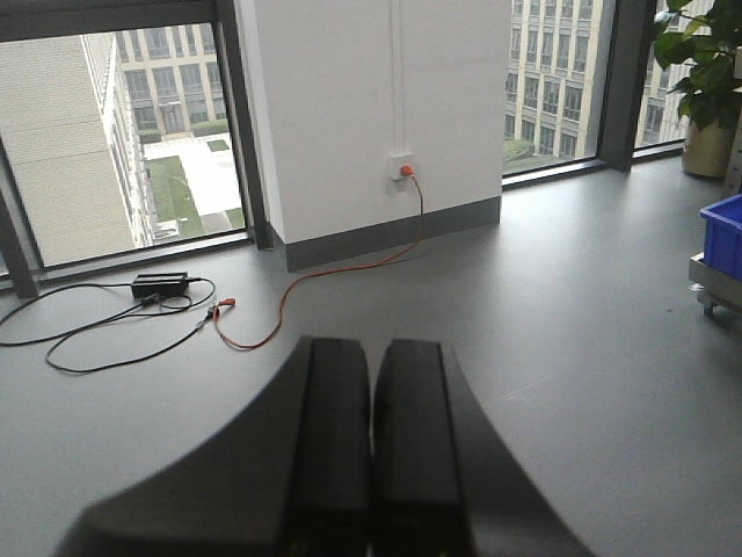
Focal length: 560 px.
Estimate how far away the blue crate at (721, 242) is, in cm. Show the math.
True span ≈ 19.1 cm
Endpoints: (721, 201), (721, 272)
Apparent span = 272 - 201 = 71 px
Distance = focal length × true span / apparent span = 560 × 19.1 / 71 = 150.6 cm
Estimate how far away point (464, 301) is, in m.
1.812
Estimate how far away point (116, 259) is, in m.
2.164
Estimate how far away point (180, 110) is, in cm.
207.7
